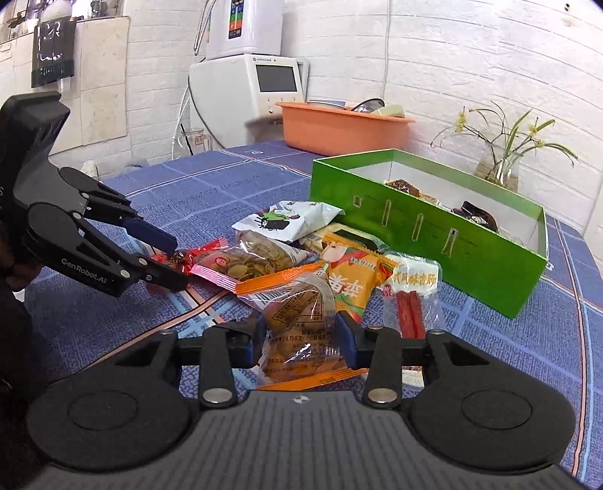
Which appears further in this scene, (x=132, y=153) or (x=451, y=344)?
(x=132, y=153)

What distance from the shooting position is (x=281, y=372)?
0.12 metres

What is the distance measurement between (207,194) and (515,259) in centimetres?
39.9

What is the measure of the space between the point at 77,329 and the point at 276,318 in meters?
0.18

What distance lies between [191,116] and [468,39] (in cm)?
102.9

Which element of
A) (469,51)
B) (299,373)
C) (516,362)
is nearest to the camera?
(299,373)

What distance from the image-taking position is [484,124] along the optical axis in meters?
0.56

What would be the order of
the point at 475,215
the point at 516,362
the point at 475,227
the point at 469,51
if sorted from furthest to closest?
the point at 469,51, the point at 475,215, the point at 475,227, the point at 516,362

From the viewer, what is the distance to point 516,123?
18.30 inches

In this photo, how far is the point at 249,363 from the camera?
88 millimetres

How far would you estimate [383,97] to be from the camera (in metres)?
0.72

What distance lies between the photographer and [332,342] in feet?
0.41

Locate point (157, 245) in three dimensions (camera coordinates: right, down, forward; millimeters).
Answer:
(-136, 1, 239)

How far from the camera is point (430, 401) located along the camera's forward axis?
50mm

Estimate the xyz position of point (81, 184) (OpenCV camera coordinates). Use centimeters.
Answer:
(-19.7, -5.4, 18.9)

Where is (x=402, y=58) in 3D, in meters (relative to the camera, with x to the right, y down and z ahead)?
(0.281, -0.523, 0.627)

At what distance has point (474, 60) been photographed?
0.50 meters

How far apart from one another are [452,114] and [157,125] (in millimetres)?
1090

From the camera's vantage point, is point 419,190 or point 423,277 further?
point 419,190

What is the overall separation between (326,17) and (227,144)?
57.1 centimetres

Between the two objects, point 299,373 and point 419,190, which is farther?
point 419,190

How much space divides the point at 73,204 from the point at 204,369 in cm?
18.9

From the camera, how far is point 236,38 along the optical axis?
721 millimetres
